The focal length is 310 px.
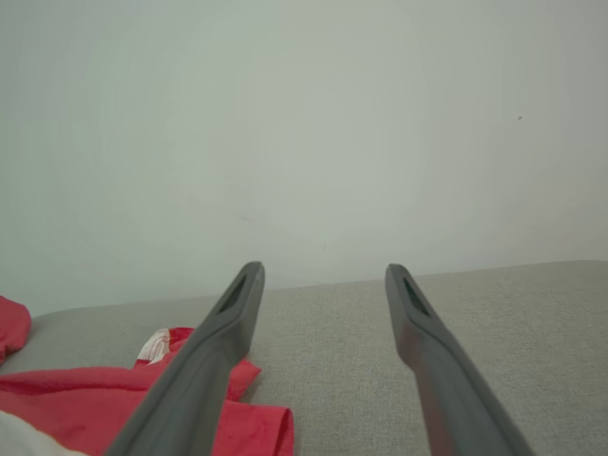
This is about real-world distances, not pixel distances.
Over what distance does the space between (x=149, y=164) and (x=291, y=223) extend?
317mm

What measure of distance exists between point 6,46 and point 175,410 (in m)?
0.877

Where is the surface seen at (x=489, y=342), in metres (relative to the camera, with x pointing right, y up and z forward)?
(0.176, -0.109, 0.281)

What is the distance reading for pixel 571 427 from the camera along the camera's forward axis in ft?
0.632

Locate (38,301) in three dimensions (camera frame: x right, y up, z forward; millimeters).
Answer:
(-705, -195, 860)

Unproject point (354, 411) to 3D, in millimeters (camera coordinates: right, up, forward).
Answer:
(40, -145, 241)

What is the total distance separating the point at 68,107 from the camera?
2.114 feet

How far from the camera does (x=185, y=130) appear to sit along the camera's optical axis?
623mm

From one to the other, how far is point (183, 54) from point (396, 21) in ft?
1.246

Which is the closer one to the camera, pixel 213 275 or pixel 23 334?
pixel 23 334

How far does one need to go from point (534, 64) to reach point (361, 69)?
28.5 centimetres

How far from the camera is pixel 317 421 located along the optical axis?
0.240m

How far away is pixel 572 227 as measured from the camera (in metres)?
0.549

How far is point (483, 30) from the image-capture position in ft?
1.556

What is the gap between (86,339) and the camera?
0.433 metres

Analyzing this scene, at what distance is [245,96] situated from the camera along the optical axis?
0.582m

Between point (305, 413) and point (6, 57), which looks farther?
point (6, 57)

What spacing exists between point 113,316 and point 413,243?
0.539 m

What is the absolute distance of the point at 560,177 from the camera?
0.523 metres

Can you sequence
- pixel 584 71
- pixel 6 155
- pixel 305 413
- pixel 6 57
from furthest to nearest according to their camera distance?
pixel 6 155
pixel 6 57
pixel 584 71
pixel 305 413

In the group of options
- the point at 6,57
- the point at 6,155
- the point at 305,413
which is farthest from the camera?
the point at 6,155

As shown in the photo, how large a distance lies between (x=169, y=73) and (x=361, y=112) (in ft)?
1.193

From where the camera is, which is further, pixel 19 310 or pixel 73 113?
pixel 73 113
